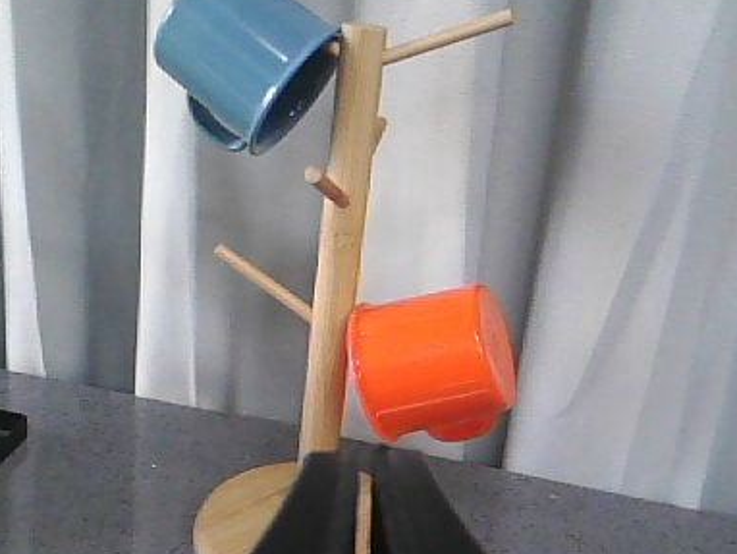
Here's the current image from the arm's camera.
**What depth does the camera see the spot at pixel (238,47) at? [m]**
It's 0.441 m away.

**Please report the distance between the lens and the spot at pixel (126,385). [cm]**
The camera is 71.8 cm from the spot at pixel (126,385).

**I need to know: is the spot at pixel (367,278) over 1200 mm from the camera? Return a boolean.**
False

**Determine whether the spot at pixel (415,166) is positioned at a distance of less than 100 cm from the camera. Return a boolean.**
True

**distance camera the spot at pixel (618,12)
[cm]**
Roughly 53.1 cm.

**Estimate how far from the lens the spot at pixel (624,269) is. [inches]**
Close to 22.4 in.

